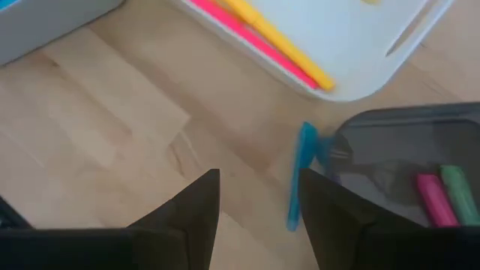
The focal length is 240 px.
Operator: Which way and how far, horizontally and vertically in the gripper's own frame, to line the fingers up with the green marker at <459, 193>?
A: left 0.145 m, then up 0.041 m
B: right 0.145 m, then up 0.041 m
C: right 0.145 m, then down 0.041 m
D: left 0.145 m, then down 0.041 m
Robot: C
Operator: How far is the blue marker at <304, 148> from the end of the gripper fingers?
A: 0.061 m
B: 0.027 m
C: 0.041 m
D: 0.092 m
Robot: D
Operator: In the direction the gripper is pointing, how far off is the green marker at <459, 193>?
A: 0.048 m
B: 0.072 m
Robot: A
